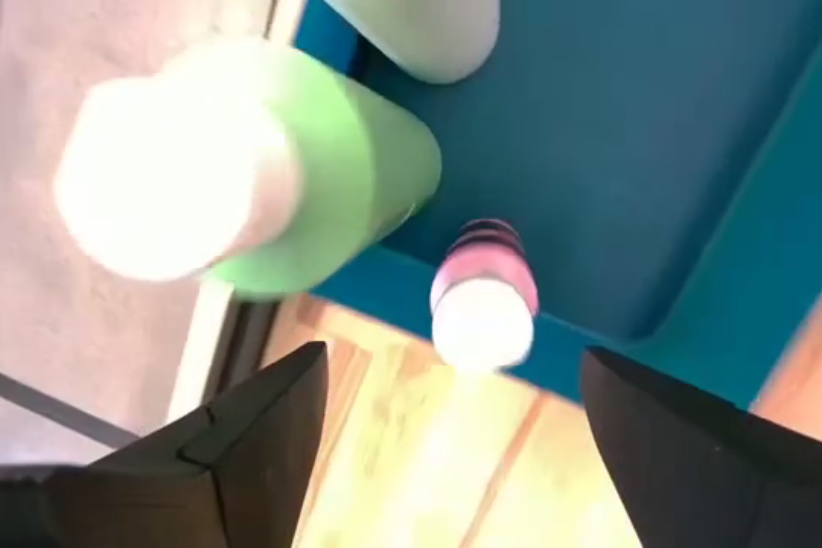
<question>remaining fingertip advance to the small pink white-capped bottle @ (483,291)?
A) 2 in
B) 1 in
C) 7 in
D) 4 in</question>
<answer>B</answer>
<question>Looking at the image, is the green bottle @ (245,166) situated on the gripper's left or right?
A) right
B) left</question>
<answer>B</answer>
